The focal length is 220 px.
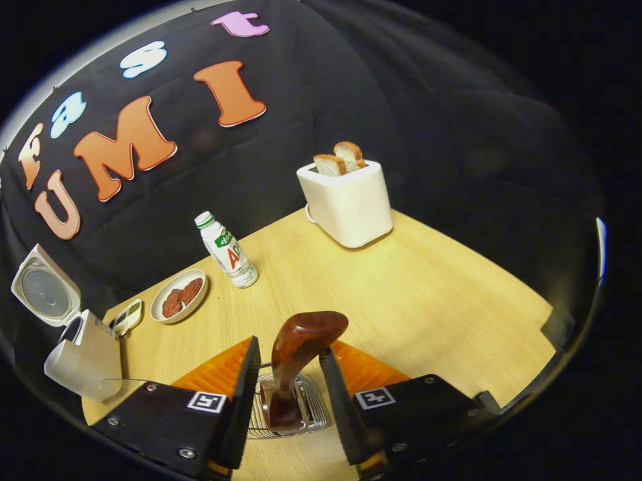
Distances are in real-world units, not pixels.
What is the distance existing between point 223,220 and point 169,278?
0.32 meters

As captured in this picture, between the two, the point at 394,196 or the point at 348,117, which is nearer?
the point at 348,117

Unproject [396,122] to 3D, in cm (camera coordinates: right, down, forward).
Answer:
(31.4, -51.1, 68.3)

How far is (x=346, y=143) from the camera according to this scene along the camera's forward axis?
368 millimetres

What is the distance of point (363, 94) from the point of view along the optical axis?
0.62 meters

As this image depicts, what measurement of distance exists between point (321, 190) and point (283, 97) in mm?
481

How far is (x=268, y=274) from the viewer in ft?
1.52

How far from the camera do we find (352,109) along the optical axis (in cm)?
64.3

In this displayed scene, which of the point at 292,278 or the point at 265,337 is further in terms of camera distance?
the point at 292,278

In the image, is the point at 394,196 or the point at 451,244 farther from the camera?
the point at 394,196

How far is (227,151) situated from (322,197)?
41.9cm

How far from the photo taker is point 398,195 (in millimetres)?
852

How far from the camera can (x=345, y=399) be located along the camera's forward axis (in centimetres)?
7.0

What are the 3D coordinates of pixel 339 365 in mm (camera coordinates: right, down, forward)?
(14, 80, 104)

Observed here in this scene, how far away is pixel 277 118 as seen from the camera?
1.943 feet

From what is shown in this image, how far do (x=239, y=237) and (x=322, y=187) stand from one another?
49.7cm

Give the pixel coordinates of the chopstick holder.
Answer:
(317, 413)

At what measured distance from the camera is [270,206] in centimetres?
74.0

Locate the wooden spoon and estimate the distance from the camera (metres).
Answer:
[298,351], 0.102 metres
